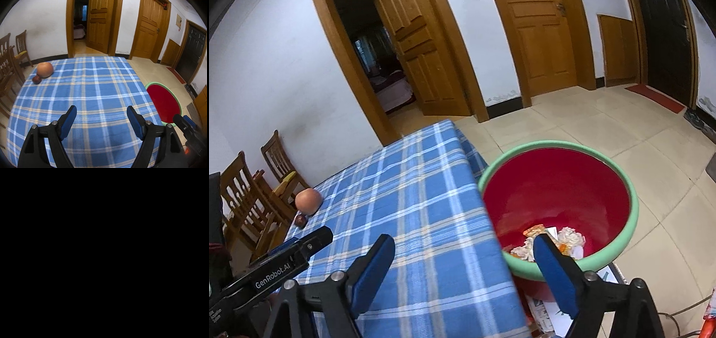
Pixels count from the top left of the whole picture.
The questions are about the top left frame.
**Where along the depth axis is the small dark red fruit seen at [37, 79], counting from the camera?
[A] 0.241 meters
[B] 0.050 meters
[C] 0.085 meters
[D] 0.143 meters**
A

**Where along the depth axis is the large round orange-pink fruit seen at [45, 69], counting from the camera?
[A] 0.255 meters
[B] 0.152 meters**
A

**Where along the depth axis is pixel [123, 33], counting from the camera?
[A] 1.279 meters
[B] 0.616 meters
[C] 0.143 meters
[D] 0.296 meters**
A

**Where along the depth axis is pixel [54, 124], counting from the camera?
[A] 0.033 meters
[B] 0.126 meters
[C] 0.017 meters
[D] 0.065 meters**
D

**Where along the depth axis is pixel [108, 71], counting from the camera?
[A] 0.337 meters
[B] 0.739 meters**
A

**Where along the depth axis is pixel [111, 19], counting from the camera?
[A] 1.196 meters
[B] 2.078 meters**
A

